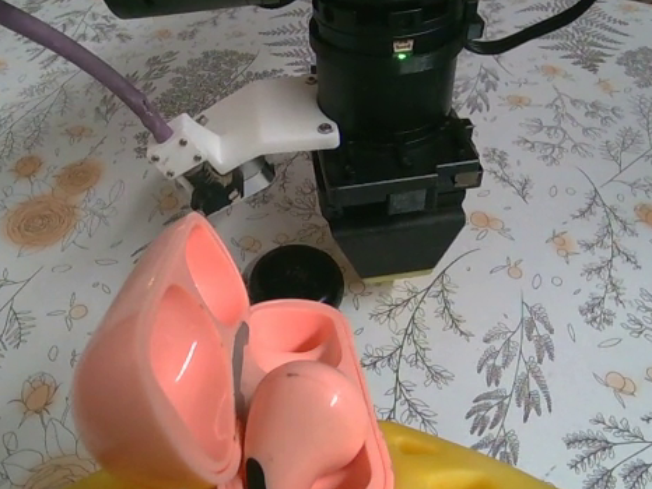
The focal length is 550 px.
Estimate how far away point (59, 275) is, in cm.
30.3
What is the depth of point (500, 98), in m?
0.415
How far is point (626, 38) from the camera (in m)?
0.475
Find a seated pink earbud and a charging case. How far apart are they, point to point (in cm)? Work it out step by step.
Seated pink earbud: at (307, 418), depth ≈ 6.2 cm
Charging case: at (157, 397), depth ≈ 5.2 cm
Difference across the image ≈ 1.5 cm
Depth difference = 6.2 - 5.2 = 1.0 cm
Straight-line distance = √(difference across the image² + depth difference²) = √(1.5² + 1.0²) = 1.8 cm
